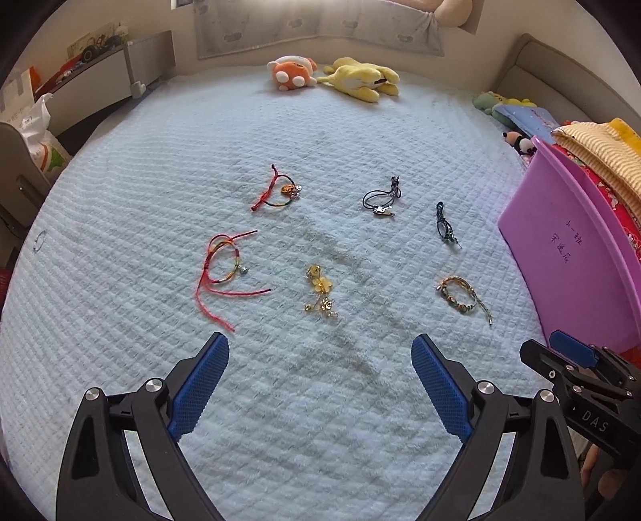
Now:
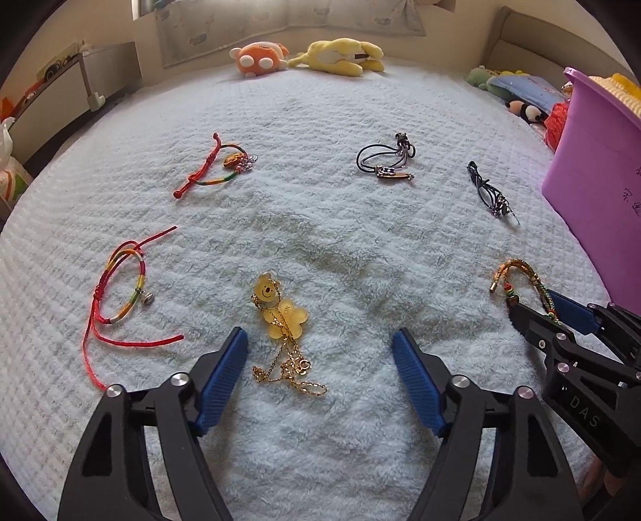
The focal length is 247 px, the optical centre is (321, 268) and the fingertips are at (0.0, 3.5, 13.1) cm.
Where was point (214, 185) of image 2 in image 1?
[278, 206]
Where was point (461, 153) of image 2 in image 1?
[436, 192]
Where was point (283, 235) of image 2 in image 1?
[321, 245]
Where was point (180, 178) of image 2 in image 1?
[252, 195]
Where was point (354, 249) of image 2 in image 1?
[355, 255]
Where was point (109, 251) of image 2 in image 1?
[205, 239]
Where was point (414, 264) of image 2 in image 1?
[384, 265]
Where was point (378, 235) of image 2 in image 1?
[368, 248]
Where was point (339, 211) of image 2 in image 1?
[349, 234]
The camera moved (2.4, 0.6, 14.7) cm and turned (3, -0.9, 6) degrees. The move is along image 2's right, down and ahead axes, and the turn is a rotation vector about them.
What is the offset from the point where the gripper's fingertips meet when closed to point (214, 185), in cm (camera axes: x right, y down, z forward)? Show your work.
In image 1: (278, 206)
Lens distortion: too large to triangulate
Estimated depth ≈ 17.7 cm
Right of the camera ≈ -8.6 cm
Down from the camera ≈ -6.7 cm
From the fingertips = (right, down, depth) − fingertips = (-8.6, -6.7, 17.7) − (0.0, 3.5, 13.1) = (-8.6, -10.2, 4.6) cm
Between the fingers? no
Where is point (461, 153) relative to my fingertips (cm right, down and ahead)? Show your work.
In image 1: (436, 192)
Lens distortion: too large to triangulate
Estimated depth ≈ 23.8 cm
Right of the camera ≈ 16.9 cm
Down from the camera ≈ -13.9 cm
From the fingertips = (right, down, depth) − fingertips = (16.9, -13.9, 23.8) − (0.0, 3.5, 13.1) = (16.9, -17.4, 10.7) cm
Between the fingers? no
